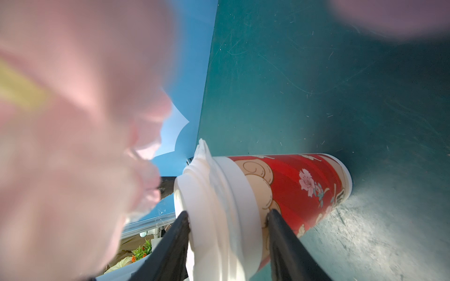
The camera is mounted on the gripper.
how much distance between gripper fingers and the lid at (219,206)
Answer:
About 1.7 centimeters from the lid at (219,206).
